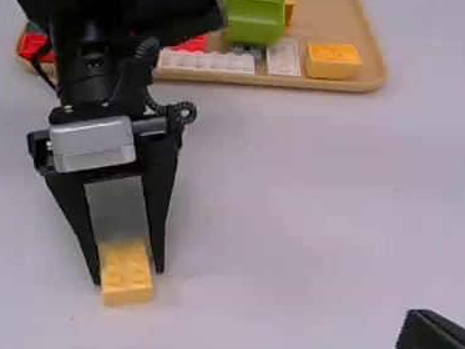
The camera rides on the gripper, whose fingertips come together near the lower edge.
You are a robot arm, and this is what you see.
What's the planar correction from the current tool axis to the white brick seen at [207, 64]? Right: 4.0 cm, down: 5.2 cm.
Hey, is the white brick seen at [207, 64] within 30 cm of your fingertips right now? No.
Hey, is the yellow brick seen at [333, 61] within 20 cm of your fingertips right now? No.
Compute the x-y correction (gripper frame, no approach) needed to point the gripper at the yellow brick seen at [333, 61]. Right: 16.1 cm, down: 4.7 cm.
